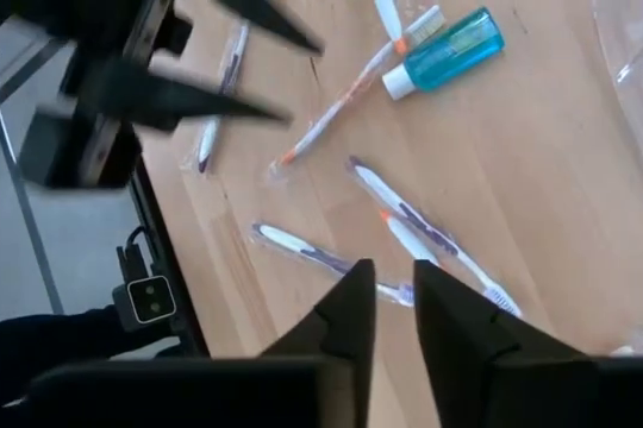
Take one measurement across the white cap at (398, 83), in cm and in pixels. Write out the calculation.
Actual size ≈ 2.2 cm
Opposite edges: (391, 70), (405, 95)
Apparent size = √((405 − 391)² + (95 − 70)²) = 29 px
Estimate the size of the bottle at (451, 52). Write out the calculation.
Actual size ≈ 8.9 cm
Opposite edges: (387, 90), (496, 26)
Apparent size = √((496 − 387)² + (90 − 26)²) = 126 px
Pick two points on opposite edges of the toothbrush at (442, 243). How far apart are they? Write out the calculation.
Actual size ≈ 18.2 cm
Opposite edges: (349, 160), (520, 313)
Apparent size = √((520 − 349)² + (313 − 160)²) = 229 px
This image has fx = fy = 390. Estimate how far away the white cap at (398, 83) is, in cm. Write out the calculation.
Depth = focal length × actual size ÷ apparent size = 390 × 2.2 ÷ 29 = 29.6 cm
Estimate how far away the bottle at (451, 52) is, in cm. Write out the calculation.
Depth = focal length × actual size ÷ apparent size = 390 × 8.9 ÷ 126 = 27.5 cm
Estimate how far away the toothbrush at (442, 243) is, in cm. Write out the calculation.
Depth = focal length × actual size ÷ apparent size = 390 × 18.2 ÷ 229 = 31.0 cm
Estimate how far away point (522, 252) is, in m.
0.287
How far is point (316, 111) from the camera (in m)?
0.345
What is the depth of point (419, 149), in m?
0.312
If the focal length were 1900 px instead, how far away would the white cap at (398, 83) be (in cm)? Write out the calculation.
Depth = focal length × actual size ÷ apparent size = 1900 × 2.2 ÷ 29 = 144.1 cm
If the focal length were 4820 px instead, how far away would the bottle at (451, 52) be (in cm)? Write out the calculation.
Depth = focal length × actual size ÷ apparent size = 4820 × 8.9 ÷ 126 = 340.5 cm
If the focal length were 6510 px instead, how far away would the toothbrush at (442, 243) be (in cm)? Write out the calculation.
Depth = focal length × actual size ÷ apparent size = 6510 × 18.2 ÷ 229 = 517.4 cm
